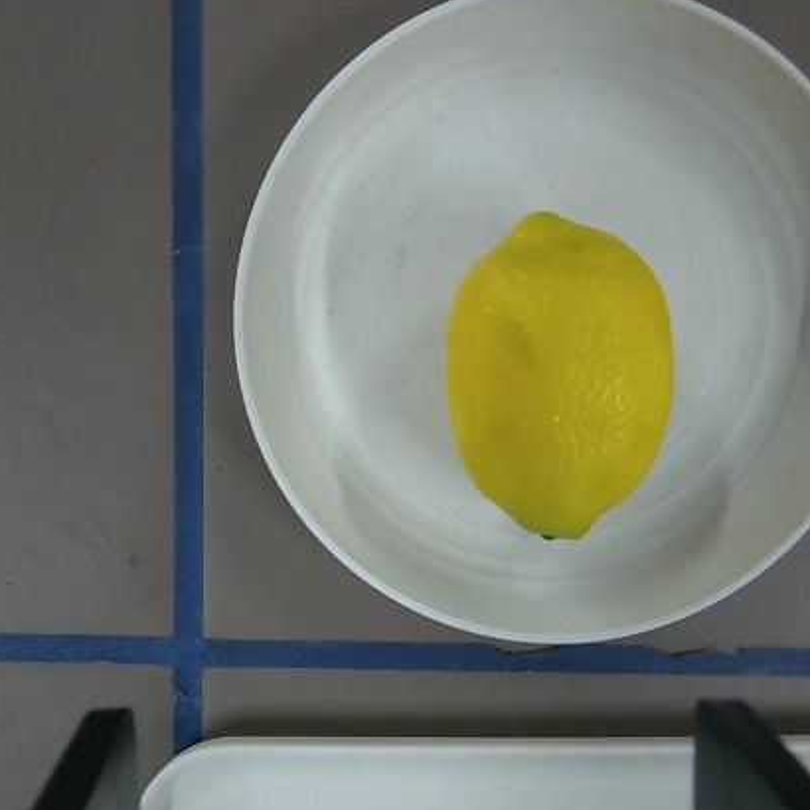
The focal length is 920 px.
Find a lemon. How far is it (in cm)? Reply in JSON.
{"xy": [560, 330], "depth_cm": 23.8}
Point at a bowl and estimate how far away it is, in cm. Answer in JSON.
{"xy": [617, 107], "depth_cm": 29.1}
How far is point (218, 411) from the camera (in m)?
0.307
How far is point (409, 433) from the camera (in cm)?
30.3
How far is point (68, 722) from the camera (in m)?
0.318
